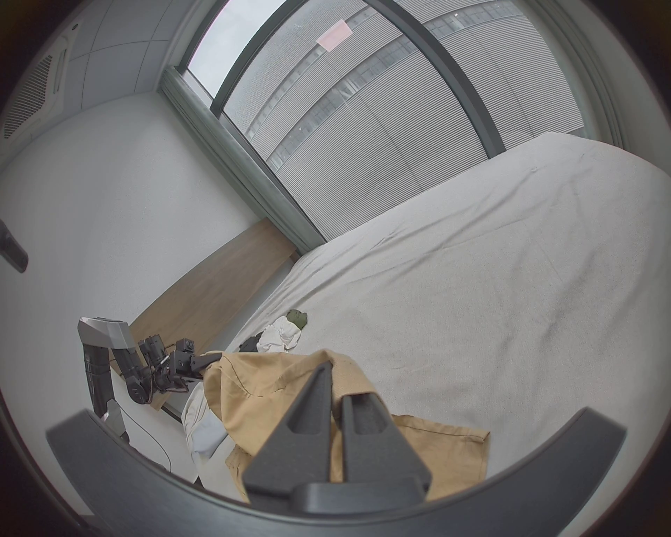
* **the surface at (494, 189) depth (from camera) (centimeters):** 45.0
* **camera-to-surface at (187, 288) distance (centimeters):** 87.9
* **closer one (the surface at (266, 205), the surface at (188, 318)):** surface at (188, 318)
